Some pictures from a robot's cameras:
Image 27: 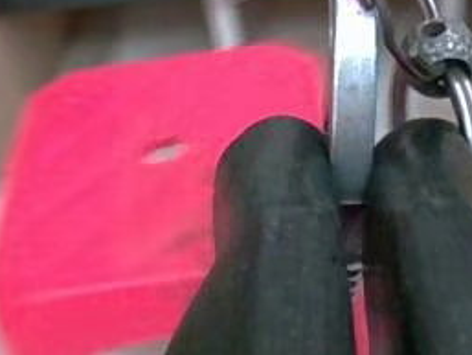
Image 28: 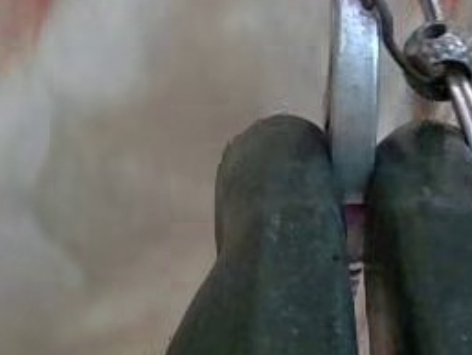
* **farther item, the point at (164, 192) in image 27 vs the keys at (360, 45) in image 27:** The point at (164, 192) in image 27.
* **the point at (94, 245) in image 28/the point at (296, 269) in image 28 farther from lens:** The point at (94, 245) in image 28.
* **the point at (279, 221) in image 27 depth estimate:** 7.4 centimetres.
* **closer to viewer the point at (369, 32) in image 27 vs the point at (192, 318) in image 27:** The point at (192, 318) in image 27.
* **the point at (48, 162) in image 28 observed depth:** 18.1 centimetres.
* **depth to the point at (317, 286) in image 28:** 6.5 centimetres.
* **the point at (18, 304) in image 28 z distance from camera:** 19.0 centimetres.
